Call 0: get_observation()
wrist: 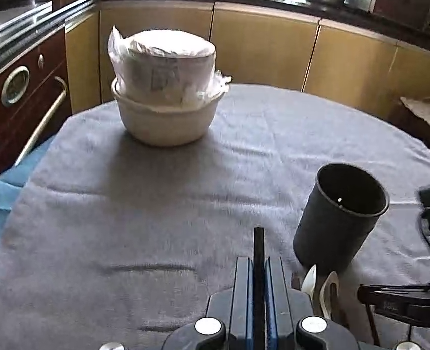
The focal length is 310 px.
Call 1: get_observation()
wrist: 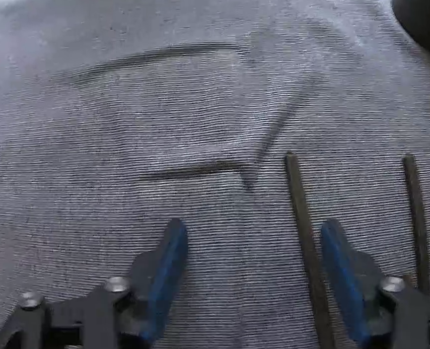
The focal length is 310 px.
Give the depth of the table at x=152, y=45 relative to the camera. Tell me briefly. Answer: Somewhere near 16.1 centimetres.
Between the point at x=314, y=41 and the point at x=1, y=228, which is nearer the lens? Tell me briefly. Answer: Closer: the point at x=1, y=228
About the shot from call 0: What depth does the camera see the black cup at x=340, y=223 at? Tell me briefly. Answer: I'd estimate 26.7 centimetres.
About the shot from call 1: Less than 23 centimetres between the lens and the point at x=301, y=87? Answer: Yes
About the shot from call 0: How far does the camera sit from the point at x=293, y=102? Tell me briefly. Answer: It's 66.8 centimetres away.
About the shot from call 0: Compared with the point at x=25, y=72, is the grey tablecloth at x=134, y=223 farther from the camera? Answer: No
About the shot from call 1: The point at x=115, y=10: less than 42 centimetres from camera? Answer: Yes
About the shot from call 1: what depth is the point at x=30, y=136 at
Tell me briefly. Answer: The point at x=30, y=136 sits about 14.9 centimetres away.
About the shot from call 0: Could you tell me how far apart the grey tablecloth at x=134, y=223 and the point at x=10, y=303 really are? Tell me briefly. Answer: ~17.5 centimetres
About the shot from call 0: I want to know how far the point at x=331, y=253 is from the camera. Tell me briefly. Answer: Approximately 29.4 centimetres.
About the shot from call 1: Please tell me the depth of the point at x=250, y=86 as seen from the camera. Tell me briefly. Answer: Approximately 15.1 centimetres.
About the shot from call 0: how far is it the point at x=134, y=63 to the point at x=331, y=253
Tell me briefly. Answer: 34.2 centimetres or so.
